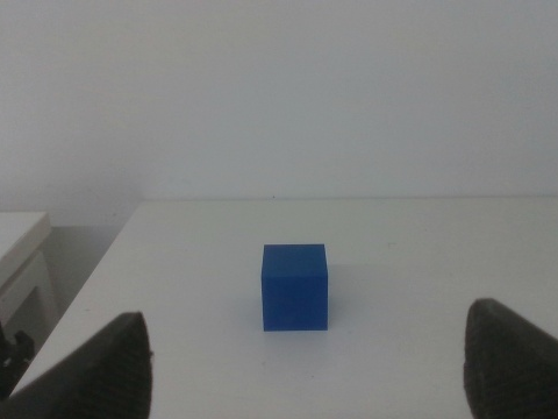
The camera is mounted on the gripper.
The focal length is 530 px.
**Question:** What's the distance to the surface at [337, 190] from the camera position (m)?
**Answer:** 0.650m

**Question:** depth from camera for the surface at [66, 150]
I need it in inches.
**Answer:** 25.3in

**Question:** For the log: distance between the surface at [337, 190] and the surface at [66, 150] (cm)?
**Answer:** 33.0cm

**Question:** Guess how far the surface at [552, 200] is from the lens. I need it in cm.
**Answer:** 63.0cm

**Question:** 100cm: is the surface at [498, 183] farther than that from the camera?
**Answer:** Nope

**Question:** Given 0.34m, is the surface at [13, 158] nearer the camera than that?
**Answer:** Nope

